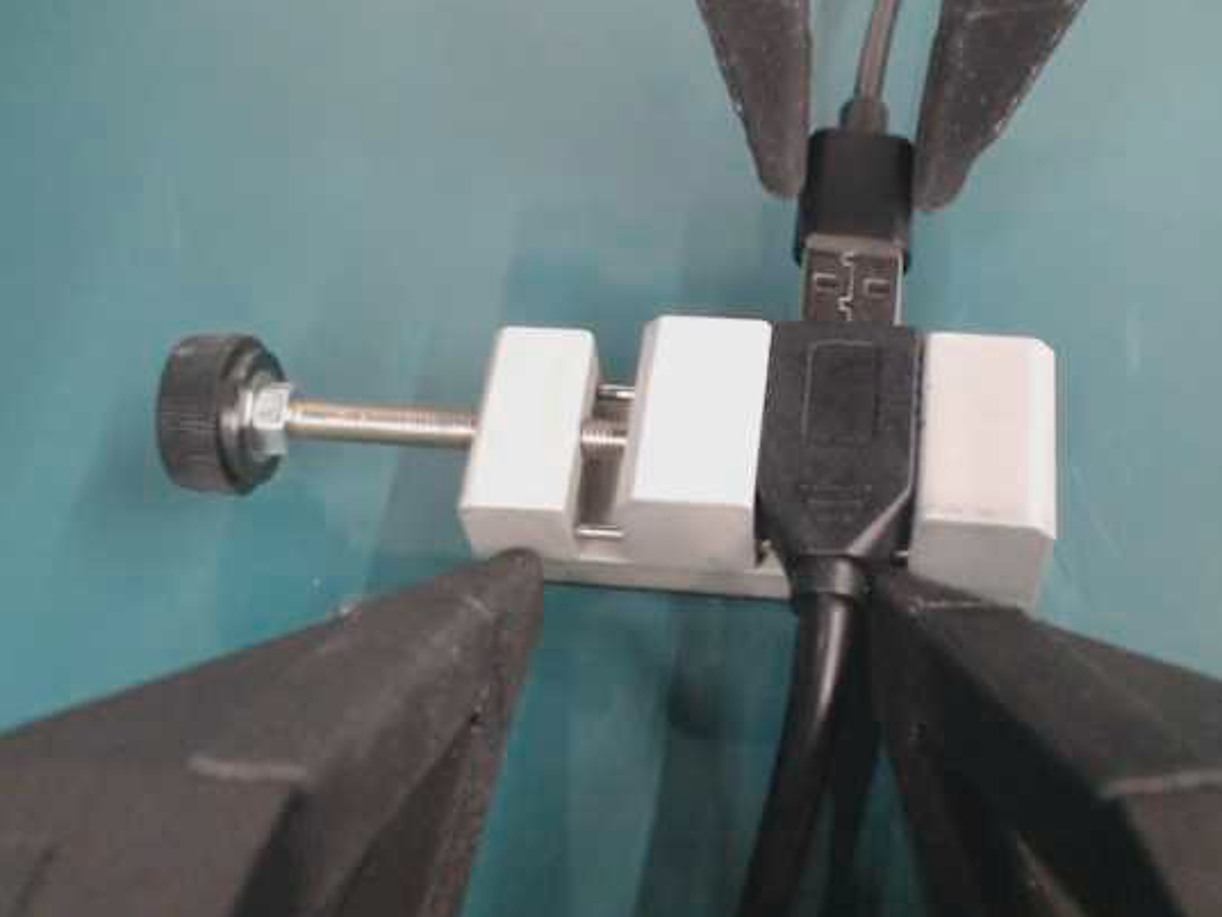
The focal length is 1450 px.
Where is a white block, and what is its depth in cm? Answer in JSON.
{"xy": [986, 519], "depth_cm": 14.7}
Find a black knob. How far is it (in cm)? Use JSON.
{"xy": [212, 372], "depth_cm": 13.8}
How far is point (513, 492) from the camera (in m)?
0.157
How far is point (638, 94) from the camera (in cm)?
19.2
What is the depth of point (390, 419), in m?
0.156
